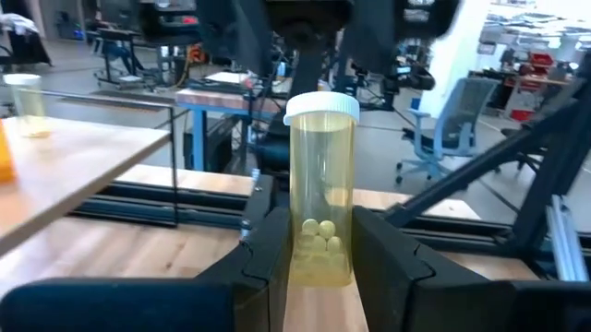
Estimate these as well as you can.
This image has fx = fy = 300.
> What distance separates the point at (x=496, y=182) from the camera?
I'd say 3.11 meters.
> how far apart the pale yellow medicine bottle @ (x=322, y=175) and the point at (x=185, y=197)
0.42 meters or so.
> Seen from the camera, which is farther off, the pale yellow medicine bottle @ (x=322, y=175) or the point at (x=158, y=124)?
The point at (x=158, y=124) sits farther back.
